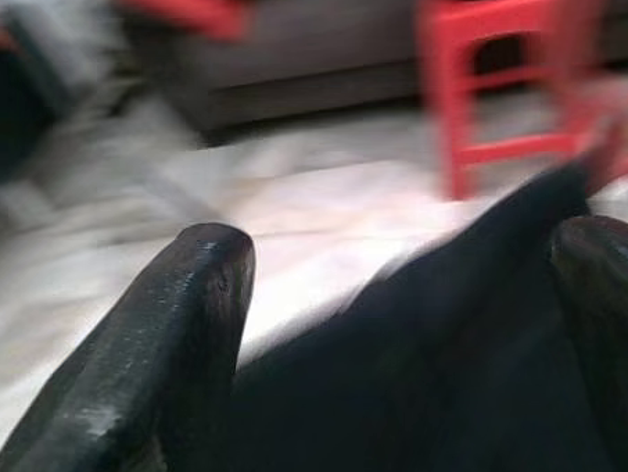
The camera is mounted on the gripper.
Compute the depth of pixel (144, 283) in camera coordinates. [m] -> Around 0.077 meters
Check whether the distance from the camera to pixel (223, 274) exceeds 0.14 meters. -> No
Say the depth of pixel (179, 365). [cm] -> Around 6.5 centimeters
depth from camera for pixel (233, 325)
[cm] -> Around 8.8 centimeters
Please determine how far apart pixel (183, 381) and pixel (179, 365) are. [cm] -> Around 0.2 centimeters
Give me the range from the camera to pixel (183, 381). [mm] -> Around 65 millimeters
